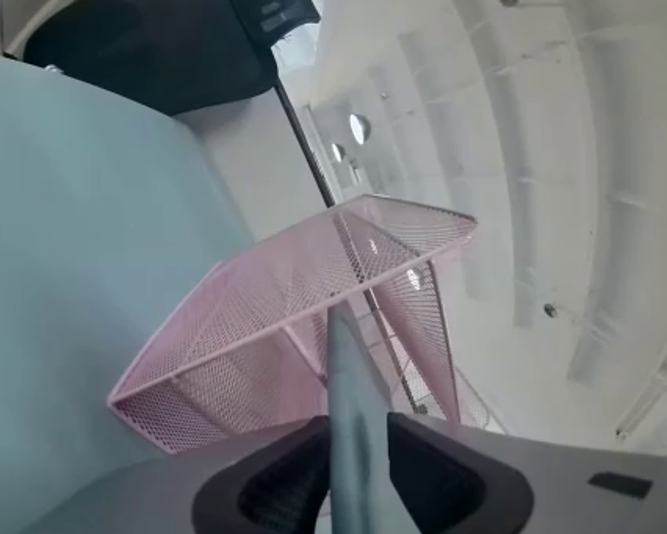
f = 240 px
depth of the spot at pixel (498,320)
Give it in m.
3.63 metres
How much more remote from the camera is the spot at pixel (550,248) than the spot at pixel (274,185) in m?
1.71 metres
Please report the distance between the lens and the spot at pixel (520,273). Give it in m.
2.90 metres
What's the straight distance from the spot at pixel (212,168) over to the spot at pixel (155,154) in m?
0.23 metres
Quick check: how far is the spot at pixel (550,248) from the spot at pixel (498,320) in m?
1.81 metres
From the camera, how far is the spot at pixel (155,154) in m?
0.33 metres
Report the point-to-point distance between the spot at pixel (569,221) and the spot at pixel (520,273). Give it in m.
1.12 metres
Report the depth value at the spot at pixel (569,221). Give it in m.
1.98 metres
